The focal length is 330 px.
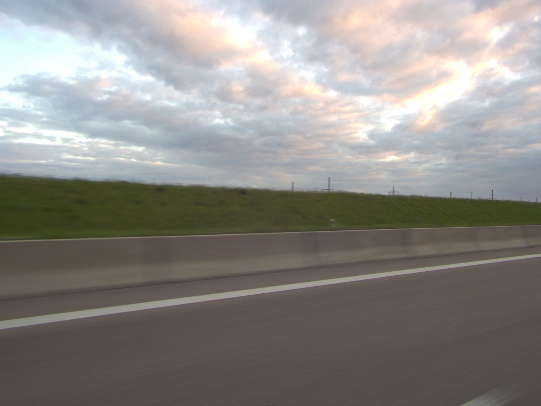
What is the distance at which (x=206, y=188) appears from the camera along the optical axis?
111ft

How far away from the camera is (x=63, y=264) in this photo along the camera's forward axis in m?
5.36

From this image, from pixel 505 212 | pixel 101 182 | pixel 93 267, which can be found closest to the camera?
pixel 93 267

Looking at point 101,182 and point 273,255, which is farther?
point 101,182

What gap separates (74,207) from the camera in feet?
82.4

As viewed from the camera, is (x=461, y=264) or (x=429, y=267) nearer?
(x=429, y=267)

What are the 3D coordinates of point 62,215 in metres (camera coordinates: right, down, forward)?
(-15.05, 0.88, 24.16)

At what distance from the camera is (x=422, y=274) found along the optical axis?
23.9 feet

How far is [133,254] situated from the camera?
5.91 metres

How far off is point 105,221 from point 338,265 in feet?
72.1

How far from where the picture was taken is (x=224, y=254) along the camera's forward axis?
6773 millimetres

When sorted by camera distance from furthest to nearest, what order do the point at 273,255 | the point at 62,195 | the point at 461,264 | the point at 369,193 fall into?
1. the point at 369,193
2. the point at 62,195
3. the point at 461,264
4. the point at 273,255

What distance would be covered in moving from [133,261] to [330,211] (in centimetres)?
3288

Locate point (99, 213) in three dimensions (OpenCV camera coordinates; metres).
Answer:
(-13.06, 0.81, 25.48)

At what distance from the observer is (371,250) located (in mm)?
8810

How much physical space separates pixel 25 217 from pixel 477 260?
26400 mm

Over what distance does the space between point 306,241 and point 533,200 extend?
85.9 meters

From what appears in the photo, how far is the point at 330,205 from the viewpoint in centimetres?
3894

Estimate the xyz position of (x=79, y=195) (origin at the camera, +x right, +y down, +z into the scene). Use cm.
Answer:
(-1523, -60, 2671)

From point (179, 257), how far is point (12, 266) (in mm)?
2500

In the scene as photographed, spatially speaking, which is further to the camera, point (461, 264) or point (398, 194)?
point (398, 194)

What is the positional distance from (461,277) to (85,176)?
1186 inches

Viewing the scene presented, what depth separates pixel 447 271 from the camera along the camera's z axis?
7.58 m
